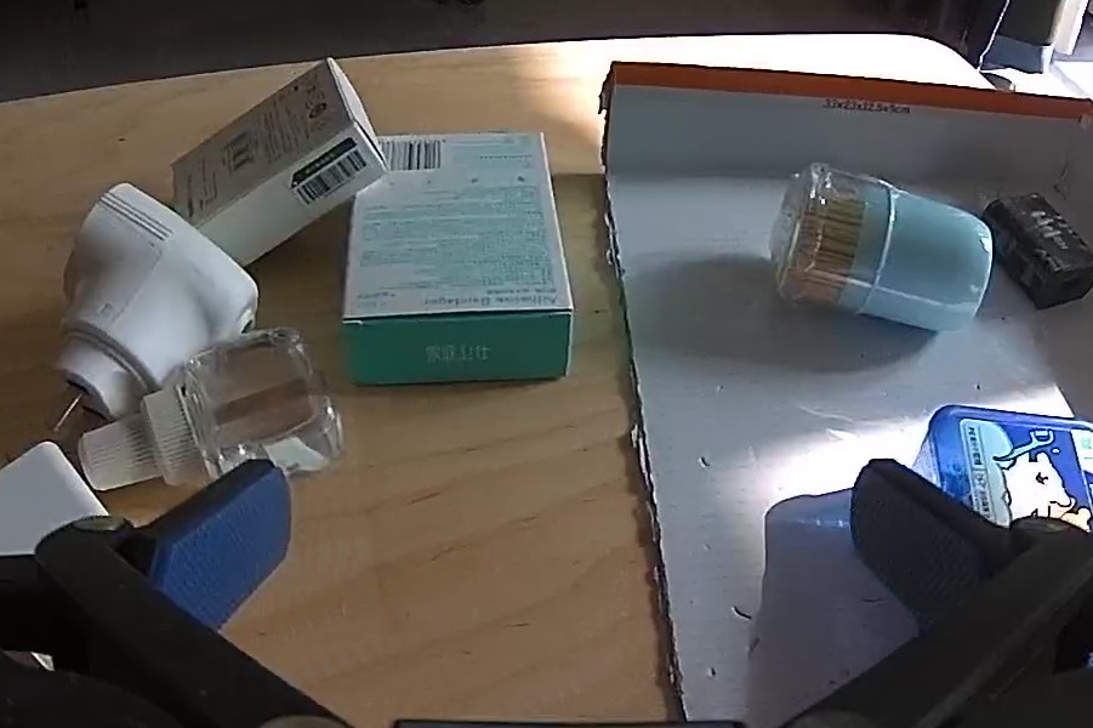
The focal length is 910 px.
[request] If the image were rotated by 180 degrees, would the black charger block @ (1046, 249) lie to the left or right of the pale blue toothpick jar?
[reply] left
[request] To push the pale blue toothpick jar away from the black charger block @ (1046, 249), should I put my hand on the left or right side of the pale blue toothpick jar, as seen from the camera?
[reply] right
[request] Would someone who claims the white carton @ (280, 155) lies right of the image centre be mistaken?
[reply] yes
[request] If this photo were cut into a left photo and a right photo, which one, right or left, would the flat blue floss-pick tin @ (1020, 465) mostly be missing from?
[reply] left
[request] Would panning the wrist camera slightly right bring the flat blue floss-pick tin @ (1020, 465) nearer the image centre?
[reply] yes
